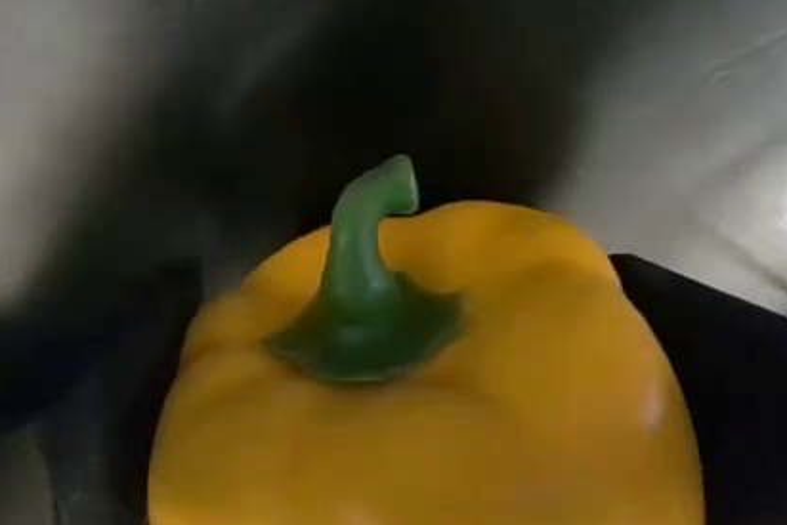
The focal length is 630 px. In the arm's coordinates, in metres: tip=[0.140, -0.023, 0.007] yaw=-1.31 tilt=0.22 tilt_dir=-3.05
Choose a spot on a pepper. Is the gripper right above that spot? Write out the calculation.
Pepper: pixel (442, 396)
Spot straight below the gripper: (418, 230)
Offset right in the picture: about 0.001 m
Offset up in the picture: about 0.017 m, ignoring height (the point only appears below the landing spot because of the viewpoint)
Picture right, in the arm's axes = (cos(yaw), sin(yaw)) = (cos(-1.31), sin(-1.31)) = (0.258, -0.966)
Picture up, in the arm's axes = (-sin(yaw), cos(yaw)) = (0.966, 0.258)
Move = offset right * picture right + offset up * picture up = 0.001 * (0.258, -0.966) + 0.017 * (0.966, 0.258) = (0.017, 0.003) m
New position = tip + move = (0.140, -0.023) + (0.017, 0.003) = (0.157, -0.020) m
Length of the move = sqrt(0.017^2 + 0.003^2) = 0.017 m
Lined up (within 0.02 m)? 0.017 < 0.02, so yes
